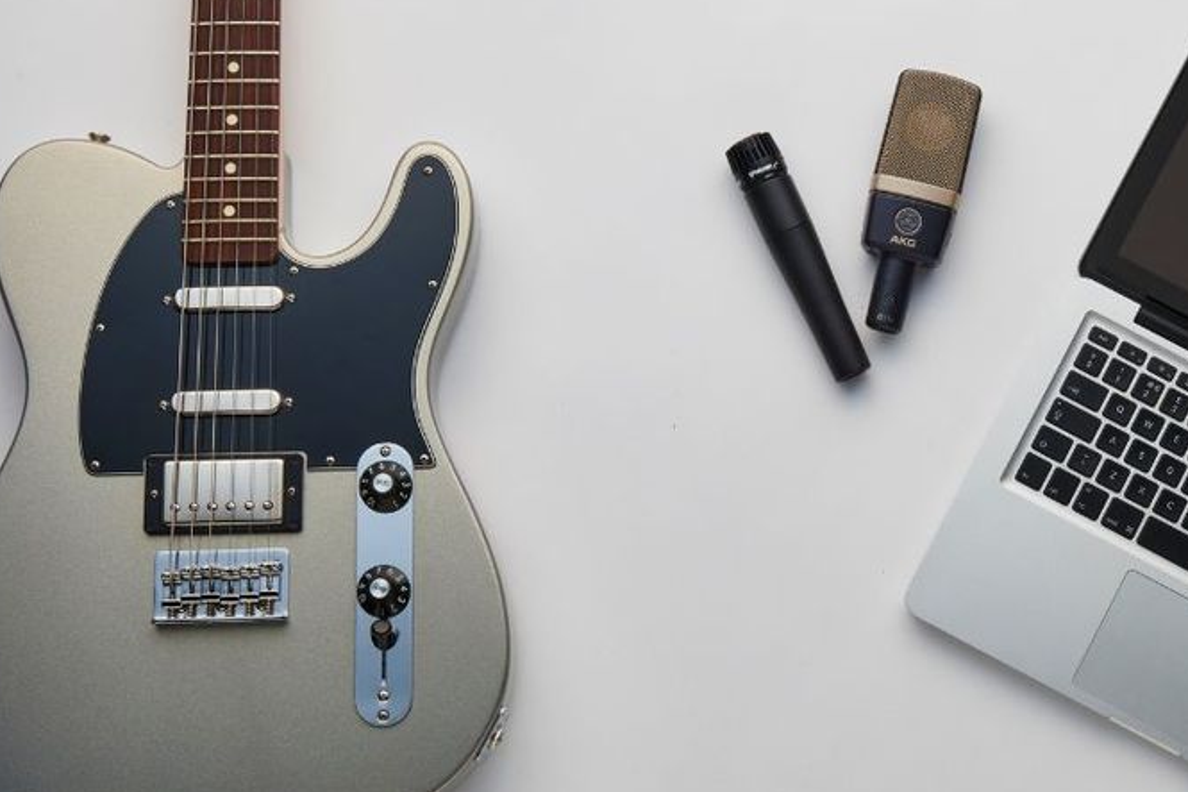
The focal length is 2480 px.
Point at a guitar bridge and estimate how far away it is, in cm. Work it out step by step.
Position in the image: (222, 585)
Endpoints: (154, 589), (286, 583)
Apparent span = √((286 − 154)² + (589 − 583)²) = 132 px
Physical span ≈ 7.6 cm
Depth = focal length × physical span ÷ apparent span = 2480 × 7.6 ÷ 132 = 142.8 cm
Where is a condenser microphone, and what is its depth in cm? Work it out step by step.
Position in the image: (917, 185)
Endpoints: (881, 329), (942, 75)
Apparent span = √((942 − 881)² + (329 − 75)²) = 261 px
Physical span ≈ 15.5 cm
Depth = focal length × physical span ÷ apparent span = 2480 × 15.5 ÷ 261 = 147.3 cm
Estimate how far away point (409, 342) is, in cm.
143.8
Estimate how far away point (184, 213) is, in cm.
143.5
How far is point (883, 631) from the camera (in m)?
1.487
